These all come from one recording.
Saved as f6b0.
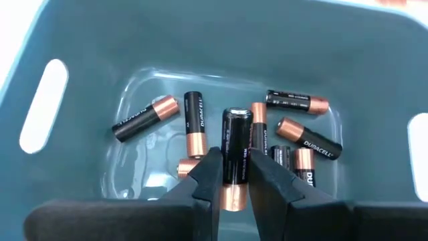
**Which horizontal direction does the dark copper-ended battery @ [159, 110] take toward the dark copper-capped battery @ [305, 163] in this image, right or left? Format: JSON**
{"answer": "right"}

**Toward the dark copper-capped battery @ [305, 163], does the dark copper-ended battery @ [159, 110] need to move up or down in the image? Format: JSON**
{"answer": "down"}

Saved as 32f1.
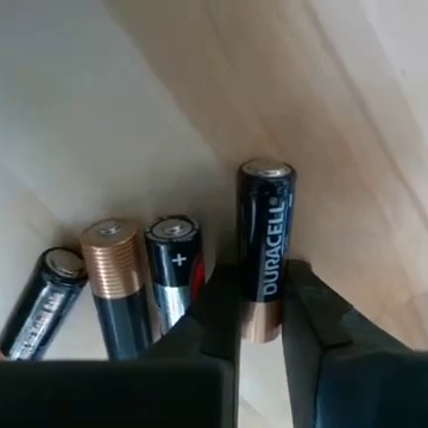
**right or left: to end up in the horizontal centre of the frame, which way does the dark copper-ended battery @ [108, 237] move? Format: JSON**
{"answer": "right"}

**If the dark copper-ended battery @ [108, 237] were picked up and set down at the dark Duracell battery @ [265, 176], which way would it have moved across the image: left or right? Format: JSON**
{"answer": "right"}

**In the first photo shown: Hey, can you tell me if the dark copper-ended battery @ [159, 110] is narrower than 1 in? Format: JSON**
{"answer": true}

